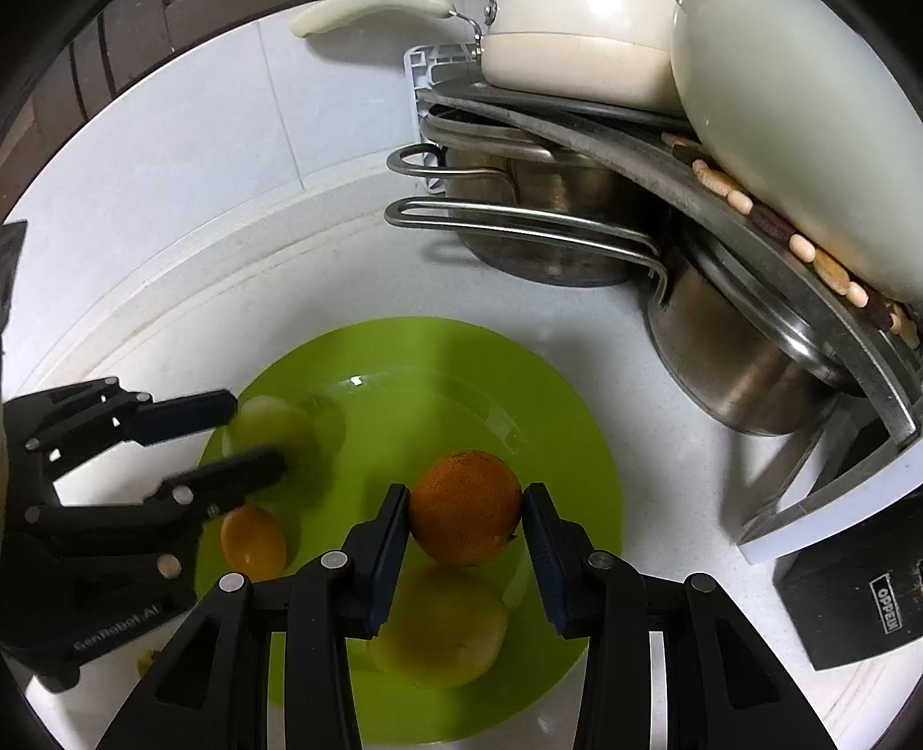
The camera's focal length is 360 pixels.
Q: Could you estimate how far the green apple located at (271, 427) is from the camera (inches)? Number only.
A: 5.5
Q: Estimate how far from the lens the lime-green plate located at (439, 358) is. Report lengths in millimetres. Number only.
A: 197
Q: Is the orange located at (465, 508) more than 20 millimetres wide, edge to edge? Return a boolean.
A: true
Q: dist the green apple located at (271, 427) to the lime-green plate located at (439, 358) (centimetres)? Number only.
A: 9.7
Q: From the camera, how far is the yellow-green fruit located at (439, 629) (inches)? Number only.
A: 3.7
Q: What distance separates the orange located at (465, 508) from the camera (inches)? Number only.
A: 4.0
